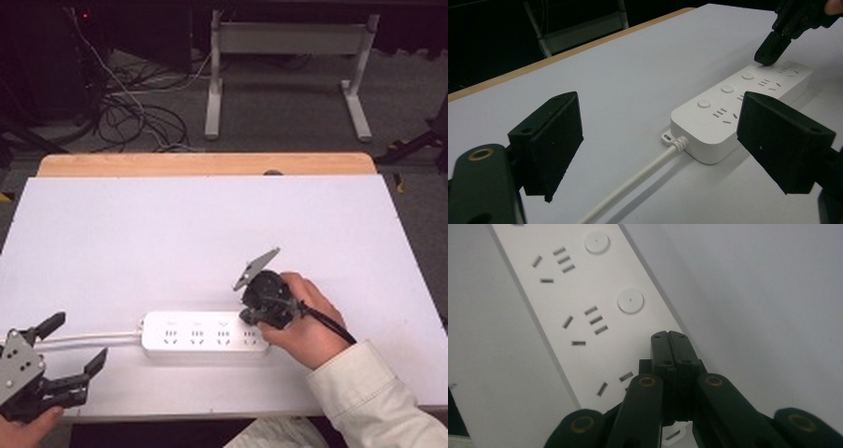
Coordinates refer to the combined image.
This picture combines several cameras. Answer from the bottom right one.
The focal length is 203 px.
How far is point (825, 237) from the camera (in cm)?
15.5
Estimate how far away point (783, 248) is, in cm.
15.4
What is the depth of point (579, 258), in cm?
11.9
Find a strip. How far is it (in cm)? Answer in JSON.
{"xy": [583, 303], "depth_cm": 11.4}
